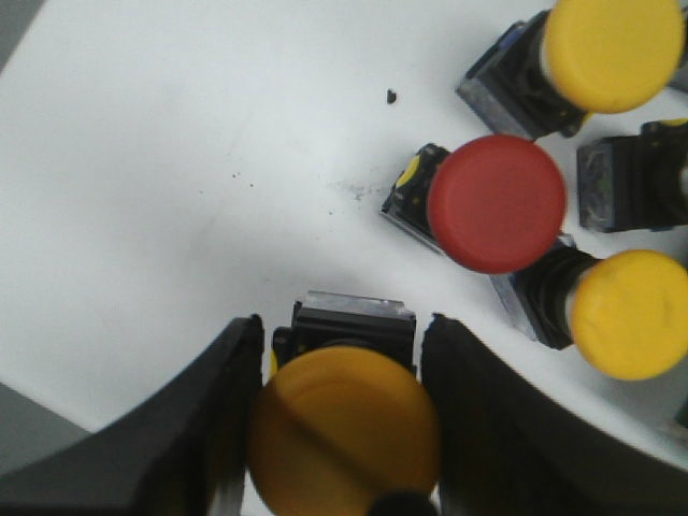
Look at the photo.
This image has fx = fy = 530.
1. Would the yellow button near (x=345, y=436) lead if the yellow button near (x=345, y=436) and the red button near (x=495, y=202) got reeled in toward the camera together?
yes
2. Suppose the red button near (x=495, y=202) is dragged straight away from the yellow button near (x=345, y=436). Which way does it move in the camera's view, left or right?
right
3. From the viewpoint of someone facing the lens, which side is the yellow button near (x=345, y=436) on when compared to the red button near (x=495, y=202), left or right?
right
